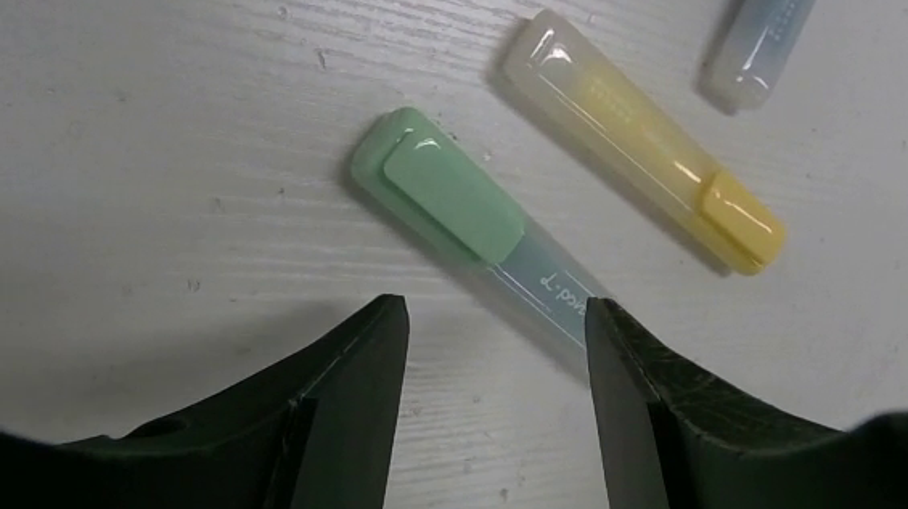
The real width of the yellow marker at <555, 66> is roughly 2 centimeters.
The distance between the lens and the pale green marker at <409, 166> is 15 centimeters.
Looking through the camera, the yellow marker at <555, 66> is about 17 centimeters away.
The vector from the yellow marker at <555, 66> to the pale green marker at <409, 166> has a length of 5 centimeters.
